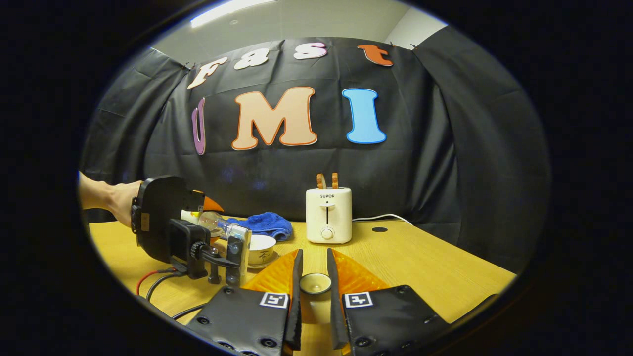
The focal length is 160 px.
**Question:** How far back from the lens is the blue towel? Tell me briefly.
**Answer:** 469 mm or so.

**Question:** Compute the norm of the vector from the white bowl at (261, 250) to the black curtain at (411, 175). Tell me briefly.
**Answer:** roughly 636 mm

